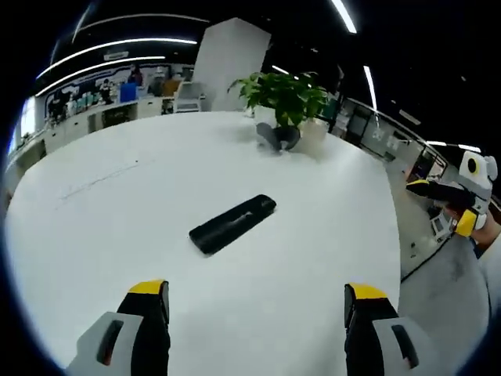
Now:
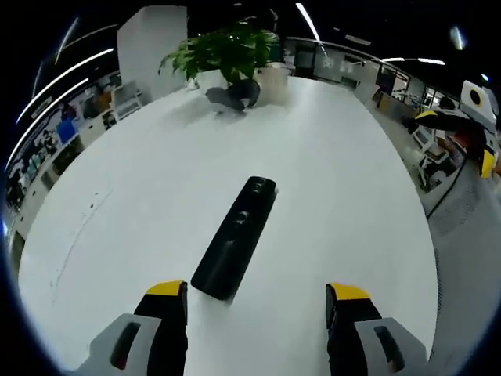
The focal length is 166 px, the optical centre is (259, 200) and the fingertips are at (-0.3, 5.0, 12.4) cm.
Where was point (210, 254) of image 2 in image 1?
[211, 224]
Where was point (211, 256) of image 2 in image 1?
[211, 225]
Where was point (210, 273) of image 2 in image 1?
[205, 235]
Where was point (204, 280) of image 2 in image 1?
[199, 237]
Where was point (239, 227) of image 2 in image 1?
[239, 218]
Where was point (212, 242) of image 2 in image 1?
[216, 217]
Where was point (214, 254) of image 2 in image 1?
[214, 225]
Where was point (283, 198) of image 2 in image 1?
[278, 217]
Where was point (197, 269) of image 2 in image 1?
[198, 227]
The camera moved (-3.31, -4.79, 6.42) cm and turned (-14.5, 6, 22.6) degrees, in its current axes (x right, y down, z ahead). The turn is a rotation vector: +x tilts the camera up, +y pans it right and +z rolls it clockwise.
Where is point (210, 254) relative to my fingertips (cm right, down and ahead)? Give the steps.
Match in image 1: (211, 224)
Lens distortion: small
Corrected for the turn = (211, 224) rotated by (14.5, -6, -22.6) degrees = (198, 203)
Parallax in y = 203 - 254 = -51 px
Pixels from centre = 203 - 200 = 3 px
Depth = (focal length · move down - pixels from centre · move ahead) / parallax = (166 · (-4.79) - 3 · 6.42) / (-51) = (-795.14 - 19.26) / (-51) = -814.4 / (-51) = 16.0 cm
Right of the camera ≈ -5.0 cm
Down from the camera ≈ 5.6 cm
Offset = (right, down, depth) - fingertips = (-5.0, 5.6, 16.0) - (-0.3, 5.0, 12.4) = (-4.7, 0.6, 3.6) cm
If I closed now, would that point be between the fingertips? no
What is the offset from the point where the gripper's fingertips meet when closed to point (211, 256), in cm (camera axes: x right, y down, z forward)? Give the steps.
Match in image 1: (211, 225)
Lens distortion: small
Corrected for the turn = (211, 225) rotated by (14.5, -6, -22.6) degrees = (199, 204)
Parallax in y = 204 - 256 = -52 px
Pixels from centre = 204 - 200 = 4 px
Depth = (focal length · move down - pixels from centre · move ahead) / parallax = (166 · (-4.79) - 4 · 6.42) / (-52) = (-795.14 - 25.68) / (-52) = -820.82 / (-52) = 15.8 cm
Right of the camera ≈ -4.8 cm
Down from the camera ≈ 5.7 cm
Offset = (right, down, depth) - fingertips = (-4.8, 5.7, 15.8) - (-0.3, 5.0, 12.4) = (-4.5, 0.7, 3.4) cm
If I closed now, would that point be between the fingertips? no
